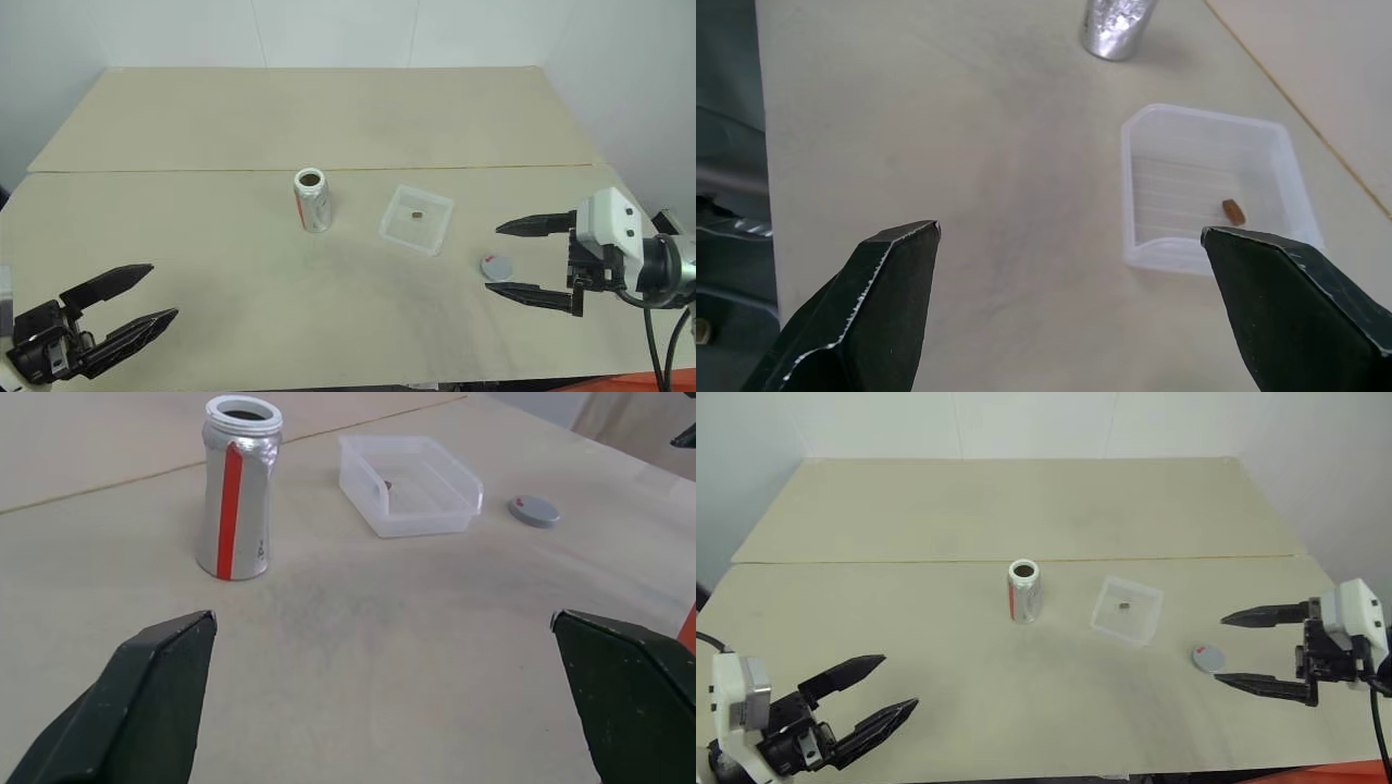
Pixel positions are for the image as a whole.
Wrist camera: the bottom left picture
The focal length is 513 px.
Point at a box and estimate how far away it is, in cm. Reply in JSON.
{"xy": [411, 486], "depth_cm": 49.3}
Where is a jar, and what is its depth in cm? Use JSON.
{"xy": [236, 488], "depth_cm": 30.3}
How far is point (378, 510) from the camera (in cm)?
40.3
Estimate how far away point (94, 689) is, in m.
0.068
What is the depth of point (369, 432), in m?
0.577
